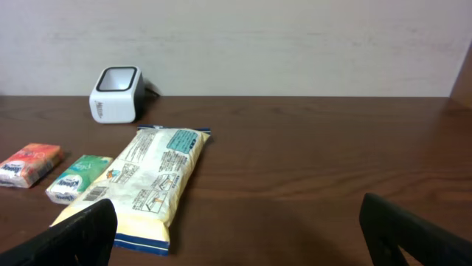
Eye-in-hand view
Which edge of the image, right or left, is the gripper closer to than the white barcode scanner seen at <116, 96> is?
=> Right.
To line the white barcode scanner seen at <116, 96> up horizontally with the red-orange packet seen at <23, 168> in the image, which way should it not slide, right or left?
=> Right.
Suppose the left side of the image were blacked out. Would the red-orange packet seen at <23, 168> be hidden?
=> Yes.
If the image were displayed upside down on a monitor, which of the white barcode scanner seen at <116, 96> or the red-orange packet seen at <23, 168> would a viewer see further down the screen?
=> The white barcode scanner.
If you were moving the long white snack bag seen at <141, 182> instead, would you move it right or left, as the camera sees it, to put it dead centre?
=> Right.
